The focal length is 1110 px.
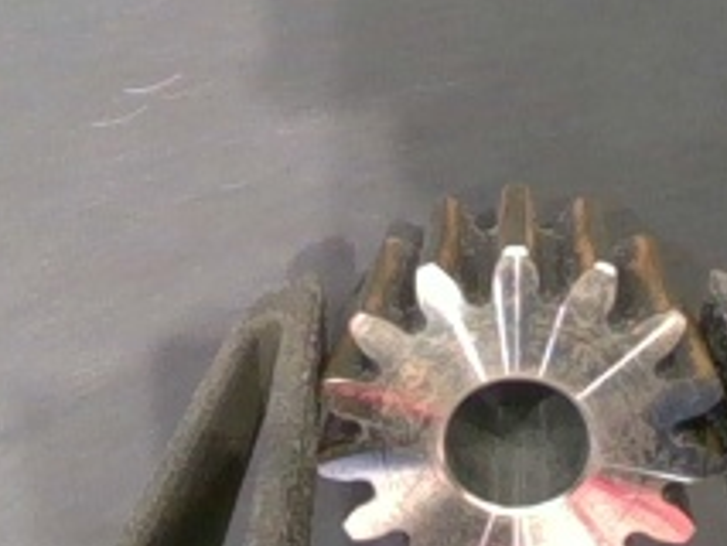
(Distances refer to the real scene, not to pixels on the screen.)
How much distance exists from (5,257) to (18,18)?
32mm

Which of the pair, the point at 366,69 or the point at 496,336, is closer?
the point at 496,336

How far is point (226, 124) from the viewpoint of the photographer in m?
0.14

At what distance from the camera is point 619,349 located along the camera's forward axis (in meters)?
0.11

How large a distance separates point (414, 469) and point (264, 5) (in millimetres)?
62

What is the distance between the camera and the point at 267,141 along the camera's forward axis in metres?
0.14

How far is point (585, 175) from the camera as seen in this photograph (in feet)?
0.46

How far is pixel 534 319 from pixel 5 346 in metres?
0.08

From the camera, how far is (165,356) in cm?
15.5

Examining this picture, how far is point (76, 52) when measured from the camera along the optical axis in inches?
5.67

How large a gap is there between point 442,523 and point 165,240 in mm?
60

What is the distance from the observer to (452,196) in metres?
0.14

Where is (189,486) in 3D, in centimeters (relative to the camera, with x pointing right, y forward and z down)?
(-1.4, 9.1, 1.8)

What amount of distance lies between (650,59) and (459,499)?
6.0 centimetres

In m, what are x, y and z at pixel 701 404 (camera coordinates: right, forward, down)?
(0.033, 0.106, 0.013)

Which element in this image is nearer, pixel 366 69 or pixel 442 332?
pixel 442 332

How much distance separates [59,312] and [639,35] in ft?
0.28

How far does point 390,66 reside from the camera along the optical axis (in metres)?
0.14

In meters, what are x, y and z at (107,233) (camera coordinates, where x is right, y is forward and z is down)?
(-0.034, 0.151, -0.005)

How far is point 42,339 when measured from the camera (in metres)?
0.16
